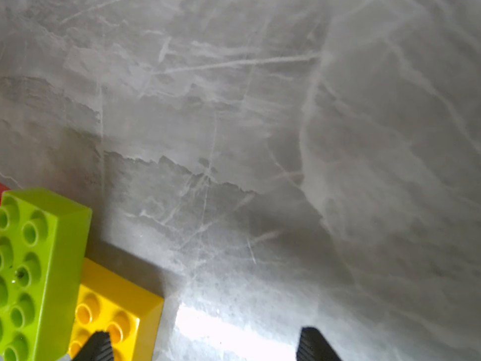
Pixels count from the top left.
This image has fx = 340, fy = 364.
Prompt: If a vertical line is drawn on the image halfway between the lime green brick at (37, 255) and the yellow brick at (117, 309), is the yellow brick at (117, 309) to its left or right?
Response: right

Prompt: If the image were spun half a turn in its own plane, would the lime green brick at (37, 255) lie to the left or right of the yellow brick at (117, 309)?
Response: right

